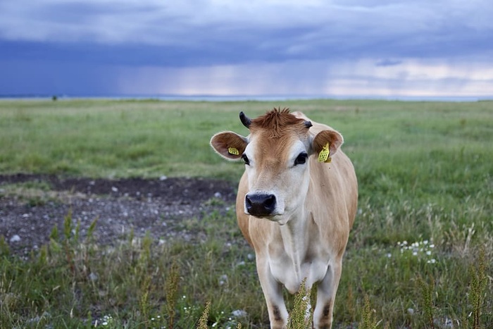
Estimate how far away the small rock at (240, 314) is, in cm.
502.7
